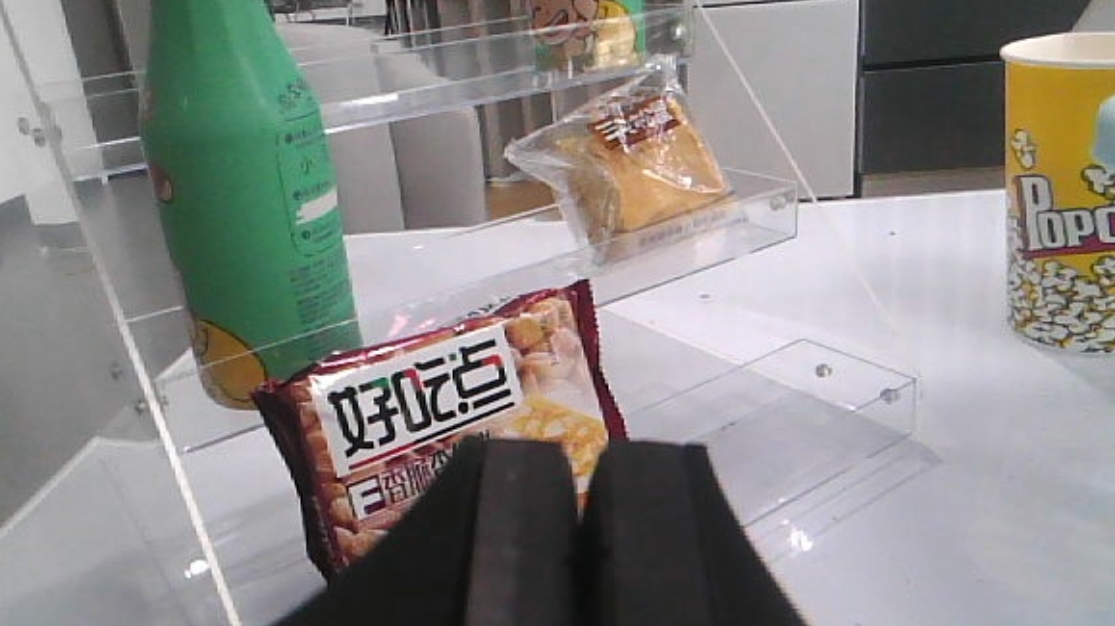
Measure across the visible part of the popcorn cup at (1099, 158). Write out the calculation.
True span: about 19.6 cm
Opposite edges: (1099, 33), (1099, 353)
Apparent span = 353 - 33 = 320 px
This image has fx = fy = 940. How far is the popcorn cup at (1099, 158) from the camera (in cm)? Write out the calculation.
Depth = focal length * true span / apparent span = 940 * 19.6 / 320 = 57.6 cm
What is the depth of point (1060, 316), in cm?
57.6
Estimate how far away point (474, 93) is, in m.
0.475
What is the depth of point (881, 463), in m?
0.487
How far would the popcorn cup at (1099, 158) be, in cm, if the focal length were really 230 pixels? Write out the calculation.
Depth = focal length * true span / apparent span = 230 * 19.6 / 320 = 14.1 cm
